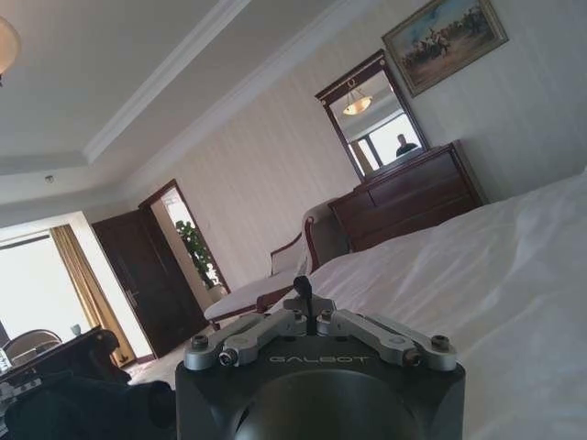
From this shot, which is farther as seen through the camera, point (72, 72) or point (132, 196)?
point (132, 196)

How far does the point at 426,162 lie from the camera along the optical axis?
275.8 cm

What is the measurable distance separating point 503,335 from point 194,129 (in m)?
4.20

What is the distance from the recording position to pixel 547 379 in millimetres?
395

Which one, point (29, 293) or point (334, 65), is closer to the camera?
point (334, 65)

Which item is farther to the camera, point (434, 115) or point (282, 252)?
point (282, 252)

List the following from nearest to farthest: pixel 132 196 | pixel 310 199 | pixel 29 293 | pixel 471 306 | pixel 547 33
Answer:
pixel 471 306 < pixel 547 33 < pixel 310 199 < pixel 29 293 < pixel 132 196

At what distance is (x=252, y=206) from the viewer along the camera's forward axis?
4.25 m

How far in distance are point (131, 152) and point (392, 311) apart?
410.0 cm

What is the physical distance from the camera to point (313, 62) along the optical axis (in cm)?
347.6

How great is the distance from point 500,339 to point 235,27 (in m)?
2.98

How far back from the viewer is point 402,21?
9.872 feet

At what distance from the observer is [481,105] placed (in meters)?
2.89

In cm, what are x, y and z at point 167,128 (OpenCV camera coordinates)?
(-137.2, -107.7, 402.6)

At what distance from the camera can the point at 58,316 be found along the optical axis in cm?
457.2

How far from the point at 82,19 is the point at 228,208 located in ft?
8.36

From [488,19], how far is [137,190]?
14.892 ft

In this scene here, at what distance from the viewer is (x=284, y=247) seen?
4076mm

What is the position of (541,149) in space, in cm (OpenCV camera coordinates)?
(196.0, -58.1, 276.3)

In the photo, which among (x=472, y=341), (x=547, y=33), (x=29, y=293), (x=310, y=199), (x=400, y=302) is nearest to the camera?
(x=472, y=341)

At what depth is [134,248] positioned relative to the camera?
16.238 ft

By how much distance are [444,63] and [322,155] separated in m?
1.35

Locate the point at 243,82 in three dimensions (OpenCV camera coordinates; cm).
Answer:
(-48.2, -149.9, 376.3)
